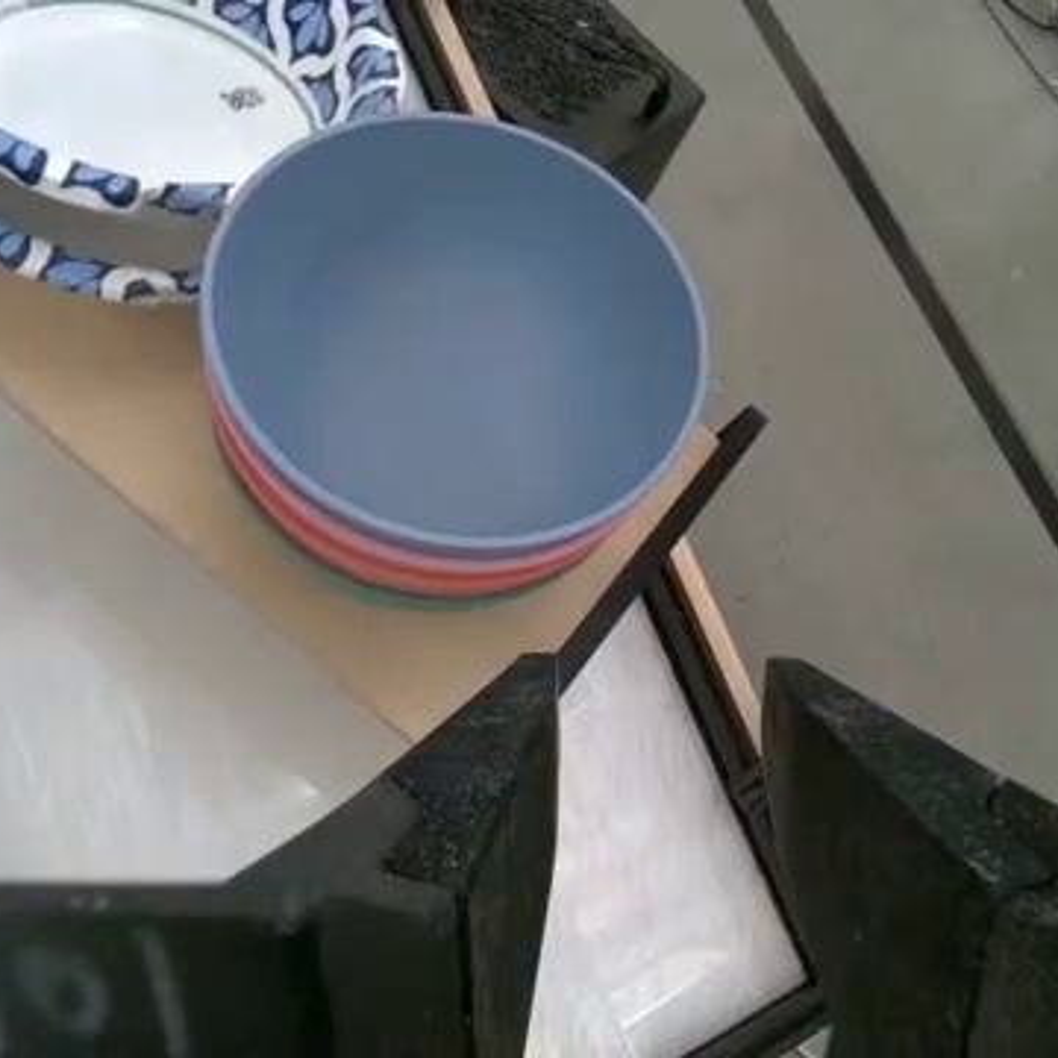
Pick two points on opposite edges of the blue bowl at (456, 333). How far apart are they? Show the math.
Real size: about 14.6 cm
Edges: (225, 221), (680, 448)
Size in the image = sqrt((680 - 225)^2 + (448 - 221)^2) = 508 px
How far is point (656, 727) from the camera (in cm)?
54.4
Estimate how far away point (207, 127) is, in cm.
38.2
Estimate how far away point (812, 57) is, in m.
2.171
